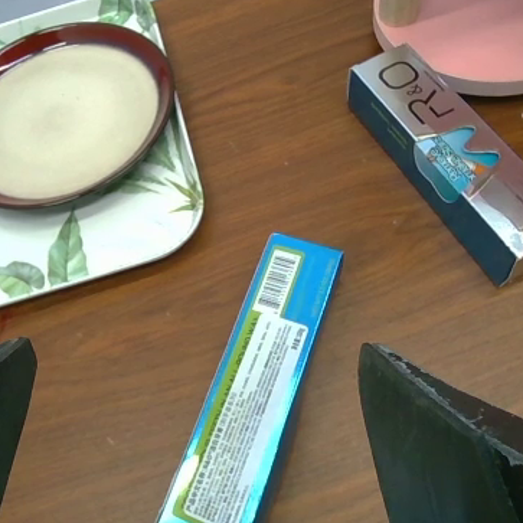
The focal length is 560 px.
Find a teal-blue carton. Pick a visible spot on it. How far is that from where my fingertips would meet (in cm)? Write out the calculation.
Where the fingertips would meet: at (194, 355), depth ≈ 14.8 cm
Teal-blue carton: at (218, 503), depth ≈ 29.2 cm
Forward = object depth − fingertip depth = 29.2 − 14.8 = 14.4 cm
Right of the fingertips ≈ 0.4 cm
Down from the fingertips ≈ 10.1 cm
Total distance = √(forward² + right² + down²) = √(14.4² + 0.4² + 10.1²) = 17.6 cm
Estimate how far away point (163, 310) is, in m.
0.393
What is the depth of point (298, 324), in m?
0.330
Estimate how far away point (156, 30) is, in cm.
50.2
